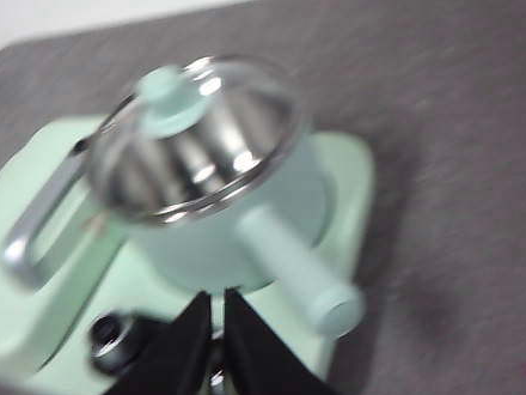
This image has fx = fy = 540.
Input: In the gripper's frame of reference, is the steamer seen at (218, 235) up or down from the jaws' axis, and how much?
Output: down 2.9 in
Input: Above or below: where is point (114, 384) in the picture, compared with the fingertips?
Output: below
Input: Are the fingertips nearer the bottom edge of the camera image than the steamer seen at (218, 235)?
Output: yes
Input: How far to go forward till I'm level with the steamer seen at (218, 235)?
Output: 7.2 in
